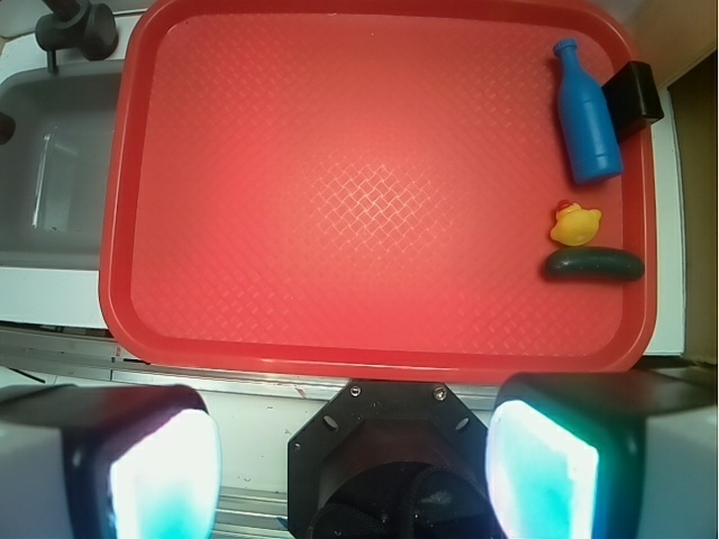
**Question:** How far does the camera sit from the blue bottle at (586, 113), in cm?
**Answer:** roughly 25.4 cm

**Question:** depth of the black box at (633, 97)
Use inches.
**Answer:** roughly 9.3 in

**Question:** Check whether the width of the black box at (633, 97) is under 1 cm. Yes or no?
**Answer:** no

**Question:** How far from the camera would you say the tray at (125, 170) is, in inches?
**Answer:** roughly 11.0 in

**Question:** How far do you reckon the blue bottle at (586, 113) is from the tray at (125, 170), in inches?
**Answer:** roughly 13.7 in

